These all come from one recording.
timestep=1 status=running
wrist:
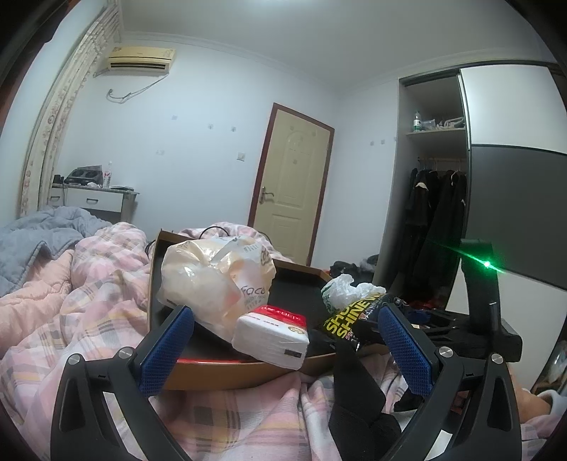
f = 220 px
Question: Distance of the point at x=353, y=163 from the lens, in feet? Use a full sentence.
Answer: The point at x=353, y=163 lies at roughly 7.5 feet from the camera.

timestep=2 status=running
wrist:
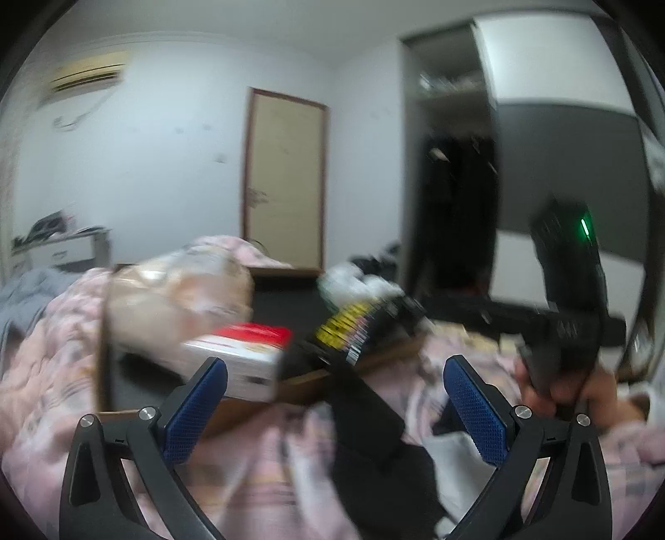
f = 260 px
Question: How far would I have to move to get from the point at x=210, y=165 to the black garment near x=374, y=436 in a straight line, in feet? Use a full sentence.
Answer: Between the point at x=210, y=165 and the black garment near x=374, y=436, the distance is 7.5 feet.

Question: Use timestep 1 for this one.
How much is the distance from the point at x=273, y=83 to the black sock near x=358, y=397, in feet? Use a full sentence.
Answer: In the real scene, the point at x=273, y=83 and the black sock near x=358, y=397 are separated by 9.2 feet, point to point.

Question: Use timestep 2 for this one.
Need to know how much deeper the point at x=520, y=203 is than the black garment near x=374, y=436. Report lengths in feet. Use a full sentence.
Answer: From the viewpoint, the point at x=520, y=203 is farther than the black garment near x=374, y=436 by approximately 2.2 feet.

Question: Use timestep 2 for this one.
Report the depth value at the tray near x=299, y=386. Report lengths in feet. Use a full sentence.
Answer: The distance from the camera to the tray near x=299, y=386 comes out to 0.5 feet.

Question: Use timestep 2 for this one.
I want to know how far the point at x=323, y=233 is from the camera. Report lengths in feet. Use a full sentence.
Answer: The z-distance from the camera to the point at x=323, y=233 is 8.8 feet.

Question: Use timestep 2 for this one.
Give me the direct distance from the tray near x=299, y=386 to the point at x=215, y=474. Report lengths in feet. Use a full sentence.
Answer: The distance separating the tray near x=299, y=386 and the point at x=215, y=474 is roughly 0.3 feet.

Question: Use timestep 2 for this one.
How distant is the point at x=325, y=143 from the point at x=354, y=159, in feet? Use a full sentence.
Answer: The real-world distance between the point at x=354, y=159 and the point at x=325, y=143 is approximately 1.6 feet.

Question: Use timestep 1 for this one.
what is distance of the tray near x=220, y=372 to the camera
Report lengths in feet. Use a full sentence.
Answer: From where the picture was taken, the tray near x=220, y=372 is about 0.4 feet away.

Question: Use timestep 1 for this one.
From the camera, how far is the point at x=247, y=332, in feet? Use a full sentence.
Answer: Measured from the camera, the point at x=247, y=332 is 0.5 feet away.

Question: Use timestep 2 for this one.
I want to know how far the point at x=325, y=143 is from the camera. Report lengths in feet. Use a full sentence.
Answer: The point at x=325, y=143 appears at a camera distance of 8.0 feet.

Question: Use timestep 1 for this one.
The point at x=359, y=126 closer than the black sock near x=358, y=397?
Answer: No

